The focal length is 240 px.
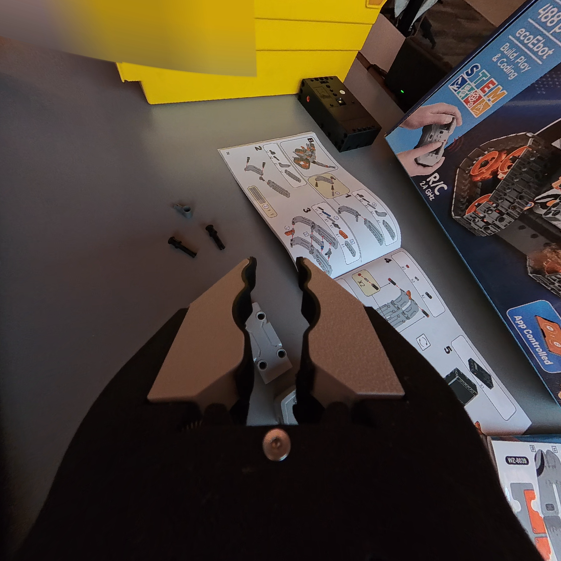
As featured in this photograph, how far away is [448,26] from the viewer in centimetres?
271.5

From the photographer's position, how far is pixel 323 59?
0.295 m

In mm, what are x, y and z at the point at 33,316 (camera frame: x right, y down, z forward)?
(-164, 24, 158)

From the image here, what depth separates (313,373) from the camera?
2.79 inches

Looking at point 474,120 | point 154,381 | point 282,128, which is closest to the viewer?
point 154,381

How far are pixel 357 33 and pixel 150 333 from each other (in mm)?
397

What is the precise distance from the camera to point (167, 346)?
3.07 inches

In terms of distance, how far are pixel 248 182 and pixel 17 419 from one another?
0.784ft

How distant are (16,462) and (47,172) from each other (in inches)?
8.31

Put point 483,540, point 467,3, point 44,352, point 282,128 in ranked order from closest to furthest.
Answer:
point 483,540 → point 44,352 → point 282,128 → point 467,3

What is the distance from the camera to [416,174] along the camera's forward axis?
0.252 meters

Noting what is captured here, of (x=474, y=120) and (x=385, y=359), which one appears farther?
(x=474, y=120)

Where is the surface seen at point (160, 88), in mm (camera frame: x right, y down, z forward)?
(-124, -200, 246)

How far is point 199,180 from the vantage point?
232 millimetres

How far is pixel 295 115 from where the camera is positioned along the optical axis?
0.305 meters

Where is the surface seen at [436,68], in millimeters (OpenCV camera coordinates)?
(217, -293, 327)

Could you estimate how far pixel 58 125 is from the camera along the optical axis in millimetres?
223

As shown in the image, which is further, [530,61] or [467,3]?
[467,3]

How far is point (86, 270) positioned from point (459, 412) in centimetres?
22.6

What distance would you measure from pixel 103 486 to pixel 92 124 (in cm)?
30.7

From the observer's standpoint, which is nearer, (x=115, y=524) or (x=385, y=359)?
(x=115, y=524)

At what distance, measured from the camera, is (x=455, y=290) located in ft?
0.787

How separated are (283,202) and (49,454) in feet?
0.791
